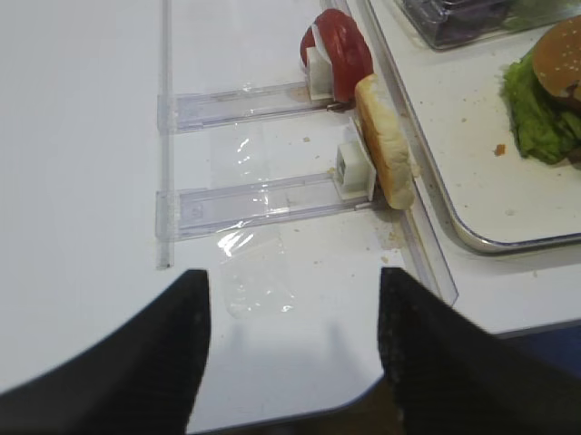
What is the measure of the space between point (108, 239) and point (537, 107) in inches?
13.87

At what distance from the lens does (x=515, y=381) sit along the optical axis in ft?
0.216

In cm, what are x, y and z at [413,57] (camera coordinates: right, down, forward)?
(11.6, -13.3, 42.5)

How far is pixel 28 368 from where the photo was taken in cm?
29.8

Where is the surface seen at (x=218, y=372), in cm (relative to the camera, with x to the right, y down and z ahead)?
(-4.7, 11.3, 28.8)

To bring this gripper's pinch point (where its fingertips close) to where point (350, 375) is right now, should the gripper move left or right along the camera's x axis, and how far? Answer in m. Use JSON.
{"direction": "right", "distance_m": 0.036}

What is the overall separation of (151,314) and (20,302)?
11.55 inches

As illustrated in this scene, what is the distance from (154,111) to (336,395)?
0.296 meters

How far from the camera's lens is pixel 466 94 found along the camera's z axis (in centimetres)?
39.9

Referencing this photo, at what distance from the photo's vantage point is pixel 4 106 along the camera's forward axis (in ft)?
1.420

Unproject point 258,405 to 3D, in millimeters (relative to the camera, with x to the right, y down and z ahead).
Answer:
(-21, 129, 277)

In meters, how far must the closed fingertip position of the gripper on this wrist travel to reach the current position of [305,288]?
0.204

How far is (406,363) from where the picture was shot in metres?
0.099

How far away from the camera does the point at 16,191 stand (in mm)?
379

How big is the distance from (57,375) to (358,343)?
25.0 cm

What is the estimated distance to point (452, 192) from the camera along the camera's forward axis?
0.341 metres

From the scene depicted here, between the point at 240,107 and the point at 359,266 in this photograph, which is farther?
the point at 240,107

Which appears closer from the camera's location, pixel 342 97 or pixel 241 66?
pixel 342 97

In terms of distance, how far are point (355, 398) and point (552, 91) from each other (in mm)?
257

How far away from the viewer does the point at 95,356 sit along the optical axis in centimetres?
7.4

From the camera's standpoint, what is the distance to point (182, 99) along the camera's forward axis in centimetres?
43.0

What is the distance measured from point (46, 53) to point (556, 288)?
51.5 cm

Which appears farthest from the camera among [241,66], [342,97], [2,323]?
[241,66]

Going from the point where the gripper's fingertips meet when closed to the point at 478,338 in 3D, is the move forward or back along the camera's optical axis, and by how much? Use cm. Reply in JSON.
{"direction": "back", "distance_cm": 3.9}

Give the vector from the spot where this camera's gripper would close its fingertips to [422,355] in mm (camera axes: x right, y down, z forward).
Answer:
(25, 4, -32)

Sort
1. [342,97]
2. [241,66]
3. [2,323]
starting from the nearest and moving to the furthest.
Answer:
1. [2,323]
2. [342,97]
3. [241,66]

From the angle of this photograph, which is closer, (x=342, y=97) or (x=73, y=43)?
(x=342, y=97)
